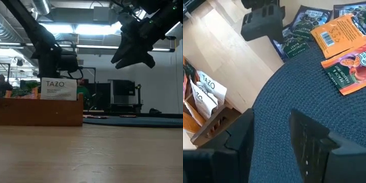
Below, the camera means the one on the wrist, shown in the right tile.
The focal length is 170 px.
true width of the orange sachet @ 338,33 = 7.5cm.
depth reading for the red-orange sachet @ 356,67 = 24.8cm.
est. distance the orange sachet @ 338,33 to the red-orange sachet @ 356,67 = 6.9cm.
